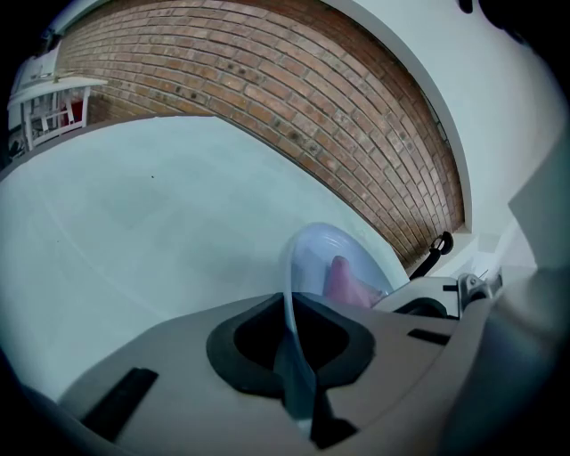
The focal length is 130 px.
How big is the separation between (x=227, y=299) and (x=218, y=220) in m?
0.081

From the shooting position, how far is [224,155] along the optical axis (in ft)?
0.761

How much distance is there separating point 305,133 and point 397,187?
0.574m

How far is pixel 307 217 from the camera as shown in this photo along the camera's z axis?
264mm

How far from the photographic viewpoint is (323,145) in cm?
52.0

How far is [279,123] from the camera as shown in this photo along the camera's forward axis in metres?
0.473

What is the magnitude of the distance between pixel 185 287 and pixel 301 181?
387mm

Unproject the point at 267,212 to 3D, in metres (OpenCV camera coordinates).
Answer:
(-0.027, -0.021, 0.197)

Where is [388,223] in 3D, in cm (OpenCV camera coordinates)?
(66.6, -2.3, 74.5)

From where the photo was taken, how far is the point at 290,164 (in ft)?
1.522

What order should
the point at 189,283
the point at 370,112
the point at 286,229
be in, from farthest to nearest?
1. the point at 370,112
2. the point at 286,229
3. the point at 189,283

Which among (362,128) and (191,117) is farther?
(362,128)

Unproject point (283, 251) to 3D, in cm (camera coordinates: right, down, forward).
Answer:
(-0.2, 3.1, 16.2)

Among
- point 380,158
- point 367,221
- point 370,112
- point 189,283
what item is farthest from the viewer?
point 367,221

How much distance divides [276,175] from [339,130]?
0.414m

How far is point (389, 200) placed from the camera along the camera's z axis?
2.140ft

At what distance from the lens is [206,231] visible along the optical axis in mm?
118

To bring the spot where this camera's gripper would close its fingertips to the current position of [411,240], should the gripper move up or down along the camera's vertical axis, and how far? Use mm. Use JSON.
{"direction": "down", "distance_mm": 52}

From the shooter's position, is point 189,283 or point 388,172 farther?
point 388,172

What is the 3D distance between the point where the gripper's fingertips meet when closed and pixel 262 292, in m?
0.030

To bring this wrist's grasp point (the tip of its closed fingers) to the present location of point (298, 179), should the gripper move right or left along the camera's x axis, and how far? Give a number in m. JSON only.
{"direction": "right", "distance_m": 0.032}

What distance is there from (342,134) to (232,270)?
640 millimetres

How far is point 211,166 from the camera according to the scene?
0.607 ft

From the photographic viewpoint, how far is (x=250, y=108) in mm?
433

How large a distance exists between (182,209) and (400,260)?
1466 mm

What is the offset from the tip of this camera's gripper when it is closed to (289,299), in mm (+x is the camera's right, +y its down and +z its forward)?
(-5, 5, -11)
